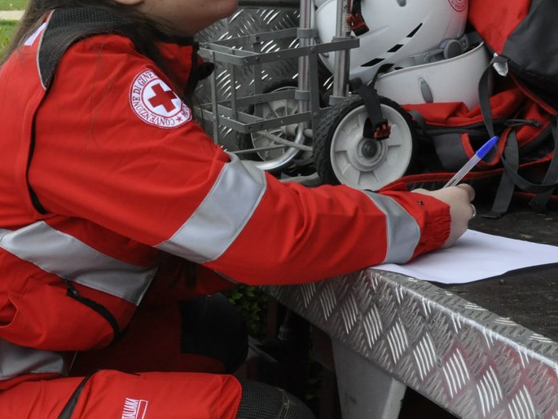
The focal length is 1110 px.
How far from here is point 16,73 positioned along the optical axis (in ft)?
6.65

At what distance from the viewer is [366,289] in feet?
6.89

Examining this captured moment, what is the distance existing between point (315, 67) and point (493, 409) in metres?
1.11

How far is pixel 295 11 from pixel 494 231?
102 centimetres

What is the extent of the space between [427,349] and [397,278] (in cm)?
16

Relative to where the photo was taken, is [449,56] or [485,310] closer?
[485,310]

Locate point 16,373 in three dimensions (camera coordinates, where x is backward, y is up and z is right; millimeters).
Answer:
(-2078, -314, -500)

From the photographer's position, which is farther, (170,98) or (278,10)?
(278,10)

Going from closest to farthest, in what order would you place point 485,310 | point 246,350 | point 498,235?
1. point 485,310
2. point 498,235
3. point 246,350

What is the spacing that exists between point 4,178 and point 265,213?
491 millimetres

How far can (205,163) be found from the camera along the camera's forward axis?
6.31ft

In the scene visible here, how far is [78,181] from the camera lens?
194 cm

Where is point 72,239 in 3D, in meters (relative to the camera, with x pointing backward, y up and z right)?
(-2.04, -0.06, -0.38)

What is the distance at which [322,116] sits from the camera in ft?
8.49

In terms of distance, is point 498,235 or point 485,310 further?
point 498,235

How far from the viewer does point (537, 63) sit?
8.42ft

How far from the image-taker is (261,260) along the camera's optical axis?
6.37 feet

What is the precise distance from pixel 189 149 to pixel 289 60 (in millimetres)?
1235

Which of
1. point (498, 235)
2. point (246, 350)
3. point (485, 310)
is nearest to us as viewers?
point (485, 310)

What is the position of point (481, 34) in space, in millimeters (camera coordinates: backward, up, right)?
(-2773, 424, 486)

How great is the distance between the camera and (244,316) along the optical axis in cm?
353

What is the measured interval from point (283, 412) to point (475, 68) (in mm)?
1036

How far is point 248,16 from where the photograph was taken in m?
3.16
